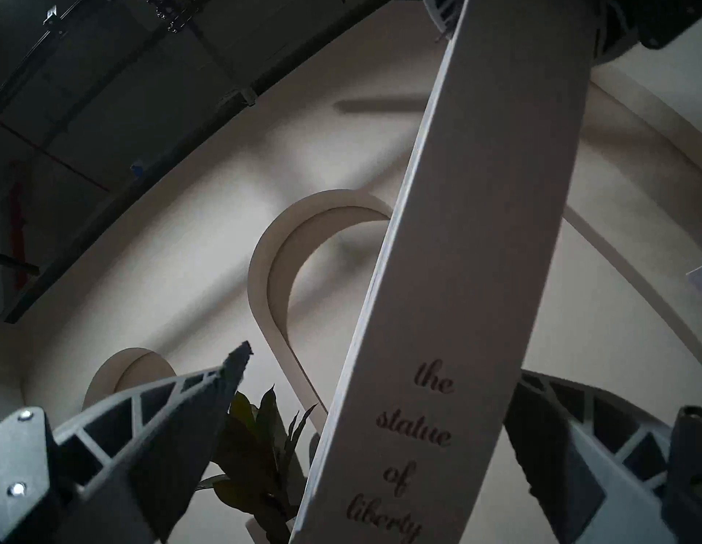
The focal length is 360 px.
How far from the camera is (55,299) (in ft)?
6.956

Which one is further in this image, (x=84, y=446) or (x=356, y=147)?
(x=356, y=147)

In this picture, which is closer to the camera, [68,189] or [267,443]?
[267,443]

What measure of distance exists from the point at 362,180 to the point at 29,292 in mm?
2320

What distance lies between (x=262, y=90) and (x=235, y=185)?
2.142 ft

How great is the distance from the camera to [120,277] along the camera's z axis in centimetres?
197.0

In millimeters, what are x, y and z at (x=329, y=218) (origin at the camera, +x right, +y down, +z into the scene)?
(-117, -283, 1860)

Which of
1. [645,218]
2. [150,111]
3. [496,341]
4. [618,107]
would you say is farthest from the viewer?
[150,111]

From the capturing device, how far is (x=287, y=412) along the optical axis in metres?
1.429

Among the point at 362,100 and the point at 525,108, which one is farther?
the point at 362,100

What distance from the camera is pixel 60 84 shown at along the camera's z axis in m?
2.718

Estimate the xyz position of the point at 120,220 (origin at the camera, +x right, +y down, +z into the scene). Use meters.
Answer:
(-1.440, -0.317, 2.120)

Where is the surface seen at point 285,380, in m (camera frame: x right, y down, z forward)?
(-0.276, 0.454, 1.473)

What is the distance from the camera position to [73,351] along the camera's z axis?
1931 millimetres

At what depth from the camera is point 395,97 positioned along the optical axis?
1738 mm

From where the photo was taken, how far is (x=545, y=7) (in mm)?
92

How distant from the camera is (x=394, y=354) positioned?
88 mm

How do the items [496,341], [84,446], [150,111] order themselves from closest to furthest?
1. [84,446]
2. [496,341]
3. [150,111]

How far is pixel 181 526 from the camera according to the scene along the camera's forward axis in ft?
5.244

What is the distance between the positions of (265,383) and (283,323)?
1.165 feet

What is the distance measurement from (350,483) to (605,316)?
55.89 inches

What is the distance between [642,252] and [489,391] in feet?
5.710

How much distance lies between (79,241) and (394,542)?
2.712 metres
